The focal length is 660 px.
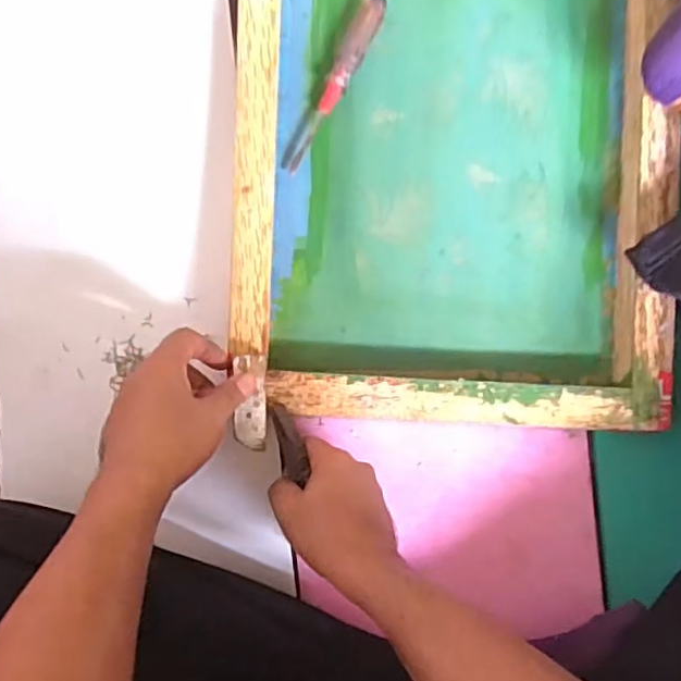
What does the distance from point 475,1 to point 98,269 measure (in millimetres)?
401

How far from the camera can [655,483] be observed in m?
0.570

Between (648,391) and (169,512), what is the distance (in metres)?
0.412

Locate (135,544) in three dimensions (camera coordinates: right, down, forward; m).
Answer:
(-0.126, 0.126, 0.385)

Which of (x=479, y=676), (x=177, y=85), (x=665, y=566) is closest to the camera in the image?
(x=479, y=676)

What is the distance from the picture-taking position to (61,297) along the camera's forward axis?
0.569 metres

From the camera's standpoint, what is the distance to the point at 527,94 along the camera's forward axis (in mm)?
636

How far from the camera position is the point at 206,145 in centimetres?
60.2

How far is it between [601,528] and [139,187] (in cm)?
50.6

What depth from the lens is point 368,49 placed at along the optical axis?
2.036ft

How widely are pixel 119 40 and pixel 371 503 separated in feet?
1.489

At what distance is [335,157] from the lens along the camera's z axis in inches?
24.00

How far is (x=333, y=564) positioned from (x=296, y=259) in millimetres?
267

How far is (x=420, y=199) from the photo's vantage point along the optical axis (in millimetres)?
614

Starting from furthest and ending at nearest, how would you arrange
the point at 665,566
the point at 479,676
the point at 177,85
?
the point at 177,85
the point at 665,566
the point at 479,676

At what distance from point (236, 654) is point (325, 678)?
0.076 meters

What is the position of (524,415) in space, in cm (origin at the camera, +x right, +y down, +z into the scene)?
(15.3, 6.7, 55.5)

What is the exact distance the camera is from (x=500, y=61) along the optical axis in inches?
25.07

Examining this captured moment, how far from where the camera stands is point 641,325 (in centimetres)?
57.5

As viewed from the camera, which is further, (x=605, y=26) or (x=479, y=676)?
(x=605, y=26)

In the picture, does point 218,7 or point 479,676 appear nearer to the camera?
point 479,676

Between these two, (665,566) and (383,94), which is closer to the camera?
(665,566)

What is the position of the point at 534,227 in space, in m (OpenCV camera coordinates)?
(0.169, -0.092, 0.615)
